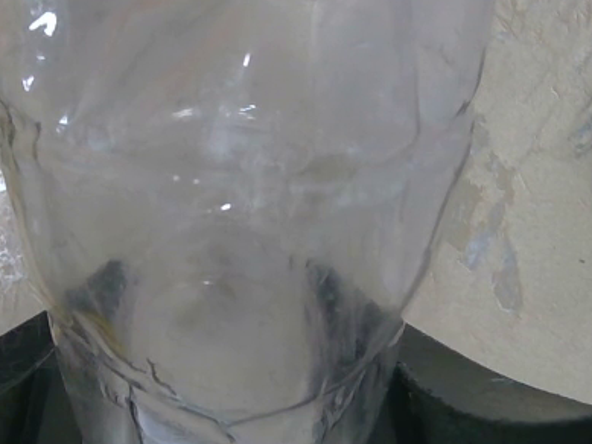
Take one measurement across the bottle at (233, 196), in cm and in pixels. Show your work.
True span ≈ 18.4 cm
Edges: (11, 196), (446, 196)
Apparent span = 446 - 11 = 435 px
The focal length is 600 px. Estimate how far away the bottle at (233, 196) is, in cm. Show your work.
Depth = focal length * true span / apparent span = 600 * 18.4 / 435 = 25.4 cm
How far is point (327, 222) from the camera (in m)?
0.255
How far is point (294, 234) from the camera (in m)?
0.252
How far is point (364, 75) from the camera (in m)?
0.253
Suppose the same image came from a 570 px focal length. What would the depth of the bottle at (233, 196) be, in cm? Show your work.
Depth = focal length * true span / apparent span = 570 * 18.4 / 435 = 24.1 cm
